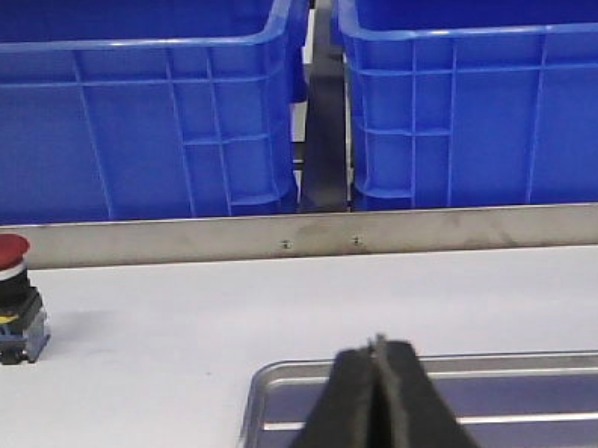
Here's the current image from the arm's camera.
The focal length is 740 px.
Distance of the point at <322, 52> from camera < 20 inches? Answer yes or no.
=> no
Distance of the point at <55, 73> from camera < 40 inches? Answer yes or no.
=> yes
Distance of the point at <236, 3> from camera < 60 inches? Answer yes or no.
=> yes
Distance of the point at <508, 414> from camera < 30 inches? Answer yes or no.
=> yes
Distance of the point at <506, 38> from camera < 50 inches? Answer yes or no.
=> yes
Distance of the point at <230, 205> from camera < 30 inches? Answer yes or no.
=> yes
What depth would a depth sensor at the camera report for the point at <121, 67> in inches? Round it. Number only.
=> 21
